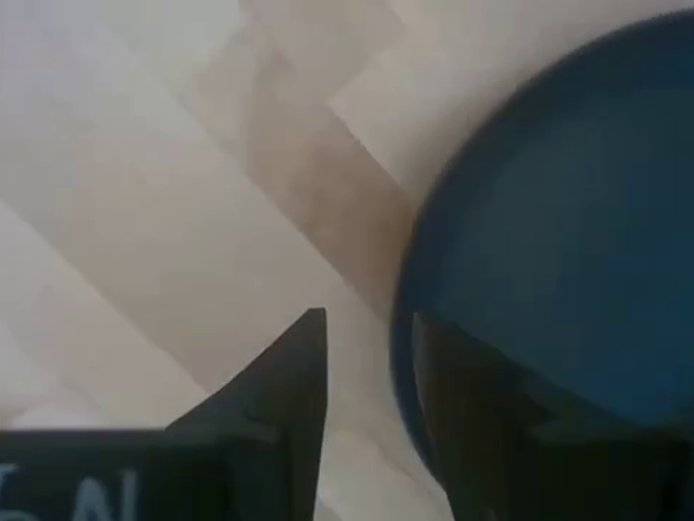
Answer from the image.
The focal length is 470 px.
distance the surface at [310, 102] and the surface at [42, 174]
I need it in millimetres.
127
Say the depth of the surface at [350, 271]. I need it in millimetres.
226
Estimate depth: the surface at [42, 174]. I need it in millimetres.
210
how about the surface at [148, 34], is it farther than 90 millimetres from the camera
Yep.
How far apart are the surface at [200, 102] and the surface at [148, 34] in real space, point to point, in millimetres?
35
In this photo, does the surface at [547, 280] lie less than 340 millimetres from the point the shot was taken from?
Yep.
